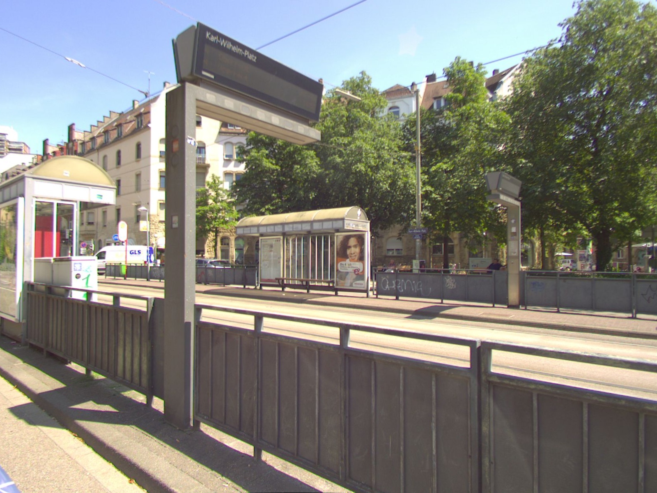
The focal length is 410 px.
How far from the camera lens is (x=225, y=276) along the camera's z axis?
18.2m

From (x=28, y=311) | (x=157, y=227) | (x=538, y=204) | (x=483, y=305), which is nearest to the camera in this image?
(x=28, y=311)

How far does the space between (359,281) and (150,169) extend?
36433 millimetres

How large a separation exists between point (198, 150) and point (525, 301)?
32.2 feet

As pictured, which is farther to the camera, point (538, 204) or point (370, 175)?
point (370, 175)

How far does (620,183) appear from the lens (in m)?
18.7

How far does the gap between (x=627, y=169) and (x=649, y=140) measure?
1.47 meters

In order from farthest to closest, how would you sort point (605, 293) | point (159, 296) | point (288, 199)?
point (288, 199), point (159, 296), point (605, 293)

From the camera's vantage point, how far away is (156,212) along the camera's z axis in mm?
42714

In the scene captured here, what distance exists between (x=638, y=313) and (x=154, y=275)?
67.7ft

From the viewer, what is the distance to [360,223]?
13161mm

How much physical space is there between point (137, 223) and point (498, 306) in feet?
139

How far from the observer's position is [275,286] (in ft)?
52.9

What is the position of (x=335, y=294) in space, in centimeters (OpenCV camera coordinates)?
(24, 169, 1487)

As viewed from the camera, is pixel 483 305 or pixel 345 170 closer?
pixel 483 305

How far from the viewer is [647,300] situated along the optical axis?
932 centimetres

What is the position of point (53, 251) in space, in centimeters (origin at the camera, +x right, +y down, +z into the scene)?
(-440, 8, 624)

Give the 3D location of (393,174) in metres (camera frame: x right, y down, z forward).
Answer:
(3.56, -3.84, 22.89)

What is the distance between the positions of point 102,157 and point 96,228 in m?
8.94

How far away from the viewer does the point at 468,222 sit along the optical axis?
992 inches

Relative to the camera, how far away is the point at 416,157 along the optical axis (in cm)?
2683

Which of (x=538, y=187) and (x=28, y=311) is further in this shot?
(x=538, y=187)

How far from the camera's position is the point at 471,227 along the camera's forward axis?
82.0 ft
